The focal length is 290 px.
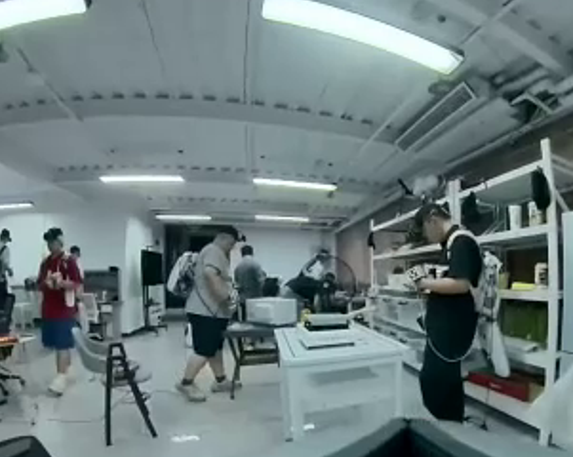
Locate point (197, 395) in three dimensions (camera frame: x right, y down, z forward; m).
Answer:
(-0.924, 1.481, 2.533)

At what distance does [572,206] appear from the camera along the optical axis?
1478 millimetres

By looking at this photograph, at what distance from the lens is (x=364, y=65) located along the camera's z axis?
229.6 centimetres

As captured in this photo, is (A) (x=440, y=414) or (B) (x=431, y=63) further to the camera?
(B) (x=431, y=63)

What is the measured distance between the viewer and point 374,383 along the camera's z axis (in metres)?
1.275

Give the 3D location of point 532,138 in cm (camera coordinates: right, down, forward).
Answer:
(209.7, -94.5, 194.5)

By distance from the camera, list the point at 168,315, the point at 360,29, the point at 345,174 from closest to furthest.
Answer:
the point at 360,29, the point at 345,174, the point at 168,315

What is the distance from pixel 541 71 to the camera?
1.473 metres

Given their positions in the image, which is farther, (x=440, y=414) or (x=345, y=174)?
(x=345, y=174)

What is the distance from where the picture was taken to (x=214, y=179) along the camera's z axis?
5134 mm

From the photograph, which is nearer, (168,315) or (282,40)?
(282,40)

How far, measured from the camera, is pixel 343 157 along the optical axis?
4.225m

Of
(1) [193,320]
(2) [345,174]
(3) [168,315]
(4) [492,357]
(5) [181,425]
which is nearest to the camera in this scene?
(4) [492,357]

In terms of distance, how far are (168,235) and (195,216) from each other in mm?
1018

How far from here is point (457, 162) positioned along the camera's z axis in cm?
291.3

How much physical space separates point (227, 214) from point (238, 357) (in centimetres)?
341.6

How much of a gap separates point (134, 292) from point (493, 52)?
672.6 centimetres

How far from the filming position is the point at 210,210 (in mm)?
5942

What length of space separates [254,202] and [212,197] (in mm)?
836

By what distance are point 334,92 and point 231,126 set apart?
1424 mm

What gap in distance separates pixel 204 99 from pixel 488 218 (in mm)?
3105

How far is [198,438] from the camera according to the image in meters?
1.830

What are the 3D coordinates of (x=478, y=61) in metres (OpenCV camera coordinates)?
(1.384, -1.427, 1.839)
